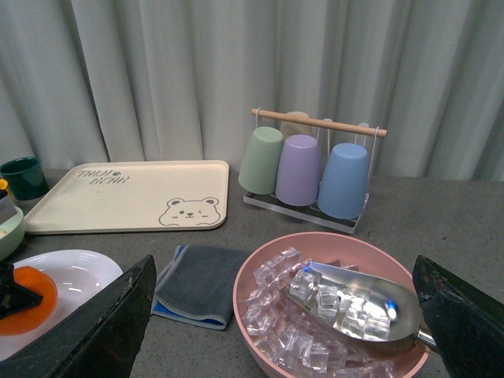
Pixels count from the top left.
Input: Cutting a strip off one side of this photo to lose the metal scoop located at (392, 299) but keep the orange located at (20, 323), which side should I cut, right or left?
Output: Right.
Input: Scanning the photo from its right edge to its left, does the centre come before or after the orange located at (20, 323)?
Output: Before.
